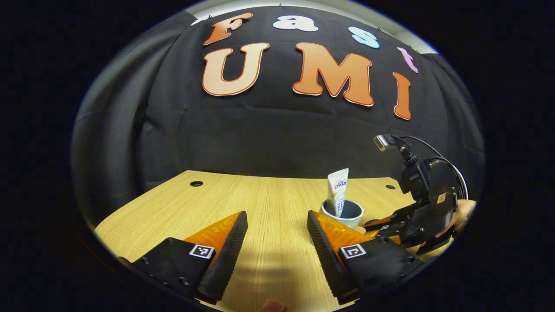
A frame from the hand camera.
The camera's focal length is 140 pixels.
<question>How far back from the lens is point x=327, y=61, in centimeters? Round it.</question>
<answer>43 centimeters</answer>
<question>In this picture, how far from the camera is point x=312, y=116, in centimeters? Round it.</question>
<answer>52 centimeters</answer>
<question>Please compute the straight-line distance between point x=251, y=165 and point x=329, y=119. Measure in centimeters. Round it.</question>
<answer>40 centimeters</answer>
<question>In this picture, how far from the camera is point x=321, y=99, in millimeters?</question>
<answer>495 millimeters</answer>
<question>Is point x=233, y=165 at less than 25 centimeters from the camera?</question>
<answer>nope</answer>
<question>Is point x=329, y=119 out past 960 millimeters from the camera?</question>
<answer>nope</answer>
